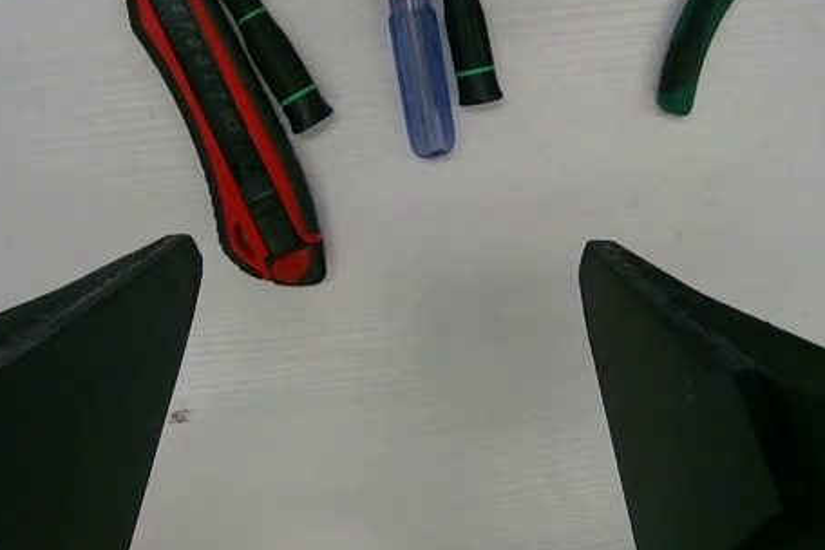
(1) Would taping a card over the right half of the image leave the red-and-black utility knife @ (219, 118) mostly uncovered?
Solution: Yes.
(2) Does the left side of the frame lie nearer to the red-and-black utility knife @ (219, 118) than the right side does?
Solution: Yes.
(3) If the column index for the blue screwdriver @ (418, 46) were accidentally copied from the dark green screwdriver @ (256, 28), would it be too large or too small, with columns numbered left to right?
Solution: Too small.
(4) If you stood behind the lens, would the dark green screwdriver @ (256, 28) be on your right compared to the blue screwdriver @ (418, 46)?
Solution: No.
